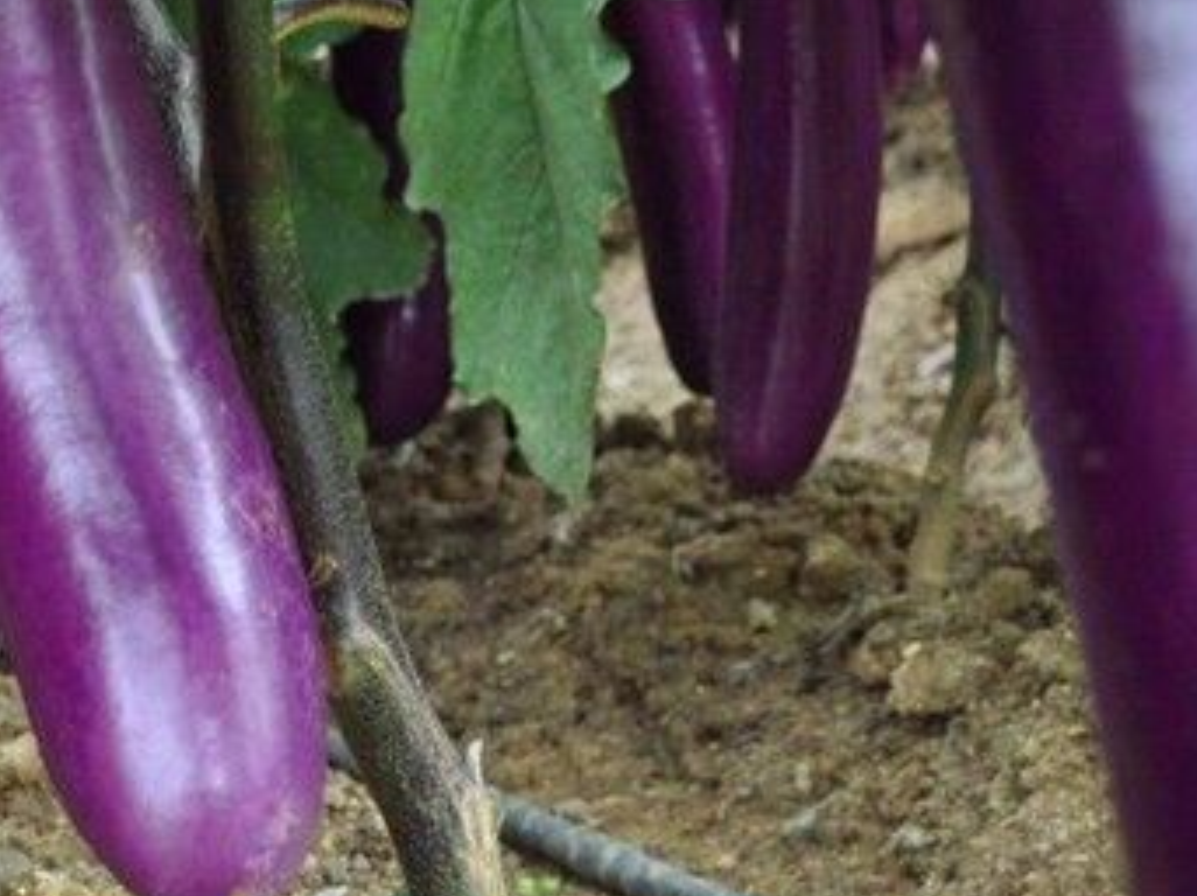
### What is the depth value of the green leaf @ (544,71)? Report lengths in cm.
Approximately 101.6 cm.

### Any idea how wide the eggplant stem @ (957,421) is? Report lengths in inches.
Approximately 0.5 in.

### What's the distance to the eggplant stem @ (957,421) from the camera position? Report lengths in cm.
Approximately 131.1 cm.

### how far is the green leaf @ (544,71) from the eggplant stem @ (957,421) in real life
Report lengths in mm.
Approximately 349 mm.

